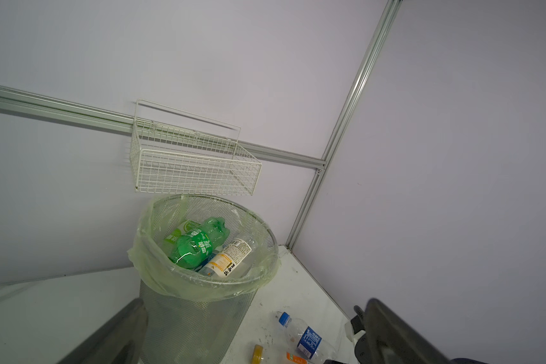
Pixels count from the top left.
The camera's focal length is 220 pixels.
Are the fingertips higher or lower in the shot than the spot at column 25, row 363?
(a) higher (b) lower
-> (a)
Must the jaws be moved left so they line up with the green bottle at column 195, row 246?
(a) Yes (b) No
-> (a)
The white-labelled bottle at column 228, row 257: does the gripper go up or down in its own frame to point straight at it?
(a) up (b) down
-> (b)
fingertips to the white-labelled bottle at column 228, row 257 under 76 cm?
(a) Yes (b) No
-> (a)
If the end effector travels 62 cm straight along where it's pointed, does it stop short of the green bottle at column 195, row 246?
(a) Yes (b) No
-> (b)
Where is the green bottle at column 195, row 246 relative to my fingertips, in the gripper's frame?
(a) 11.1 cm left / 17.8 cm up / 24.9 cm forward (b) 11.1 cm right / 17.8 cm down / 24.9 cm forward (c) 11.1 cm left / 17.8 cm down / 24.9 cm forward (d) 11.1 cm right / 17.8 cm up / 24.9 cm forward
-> (c)
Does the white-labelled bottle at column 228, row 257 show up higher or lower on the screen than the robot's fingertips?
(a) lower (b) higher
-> (b)
